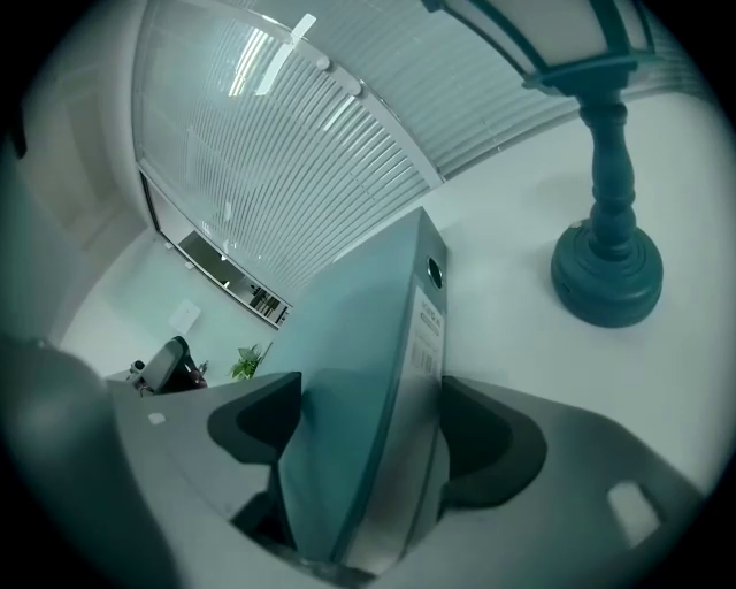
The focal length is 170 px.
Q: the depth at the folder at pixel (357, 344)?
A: ~0.087 m.
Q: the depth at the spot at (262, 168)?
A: ~0.424 m.
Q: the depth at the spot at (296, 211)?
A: ~0.524 m.
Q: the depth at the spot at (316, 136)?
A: ~0.329 m.
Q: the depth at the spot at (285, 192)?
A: ~0.478 m.
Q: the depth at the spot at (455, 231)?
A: ~0.196 m.
